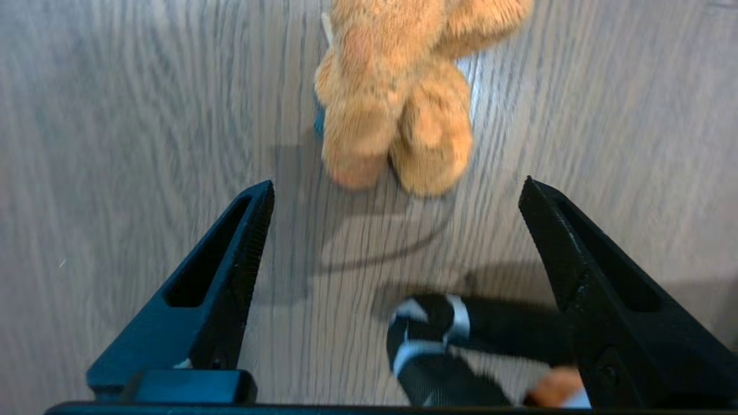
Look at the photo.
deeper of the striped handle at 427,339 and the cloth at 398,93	striped handle
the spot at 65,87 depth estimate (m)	0.203
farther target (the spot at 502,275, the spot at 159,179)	spot at 502,275
